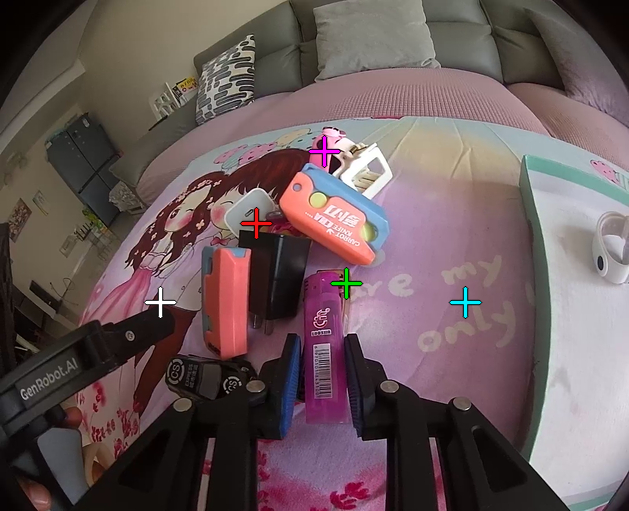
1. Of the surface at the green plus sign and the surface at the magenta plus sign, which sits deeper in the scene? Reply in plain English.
the surface at the magenta plus sign
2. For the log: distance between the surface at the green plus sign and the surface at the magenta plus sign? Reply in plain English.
That's roughly 10.1 cm.
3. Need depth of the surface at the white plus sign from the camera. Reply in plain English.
It's 21.0 cm away.
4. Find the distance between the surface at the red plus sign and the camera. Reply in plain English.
Its depth is about 18.8 cm.
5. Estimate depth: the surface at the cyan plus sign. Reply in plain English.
12.1 cm from the camera.
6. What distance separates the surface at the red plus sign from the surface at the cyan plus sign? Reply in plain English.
I get 16.1 cm.
